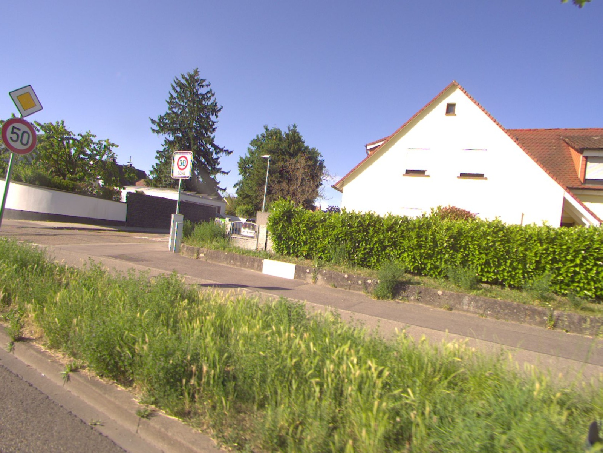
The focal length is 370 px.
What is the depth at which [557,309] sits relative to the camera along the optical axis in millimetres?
6948

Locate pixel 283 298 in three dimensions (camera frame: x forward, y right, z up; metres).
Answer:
(6.94, -0.34, -1.29)

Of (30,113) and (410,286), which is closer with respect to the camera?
(30,113)

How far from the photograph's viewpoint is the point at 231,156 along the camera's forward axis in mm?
57359

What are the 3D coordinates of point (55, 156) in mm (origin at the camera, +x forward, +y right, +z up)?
(21086, -14111, 3832)

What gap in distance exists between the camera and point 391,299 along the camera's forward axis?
8.02 metres

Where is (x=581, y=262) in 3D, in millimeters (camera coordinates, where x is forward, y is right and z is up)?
(7585, 5615, -701)

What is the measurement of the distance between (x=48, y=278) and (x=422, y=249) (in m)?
7.45

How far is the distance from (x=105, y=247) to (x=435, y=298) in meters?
9.75

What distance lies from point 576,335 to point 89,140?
69.3 feet

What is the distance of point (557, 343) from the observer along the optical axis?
5.87 metres

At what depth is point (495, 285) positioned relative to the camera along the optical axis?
8380 millimetres

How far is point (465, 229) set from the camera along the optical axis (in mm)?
8543

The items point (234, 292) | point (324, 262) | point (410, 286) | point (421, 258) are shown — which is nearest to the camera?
point (234, 292)

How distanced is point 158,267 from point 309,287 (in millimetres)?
3610

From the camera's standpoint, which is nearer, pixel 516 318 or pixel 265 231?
pixel 516 318

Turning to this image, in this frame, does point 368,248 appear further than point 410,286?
Yes

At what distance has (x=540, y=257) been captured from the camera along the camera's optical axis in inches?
310

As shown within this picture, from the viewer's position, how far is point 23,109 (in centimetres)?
628

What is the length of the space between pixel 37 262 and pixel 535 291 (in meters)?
8.68

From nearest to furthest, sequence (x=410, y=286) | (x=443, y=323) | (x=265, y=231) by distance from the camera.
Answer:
(x=443, y=323), (x=410, y=286), (x=265, y=231)

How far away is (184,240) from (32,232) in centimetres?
698

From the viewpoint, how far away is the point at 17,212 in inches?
718
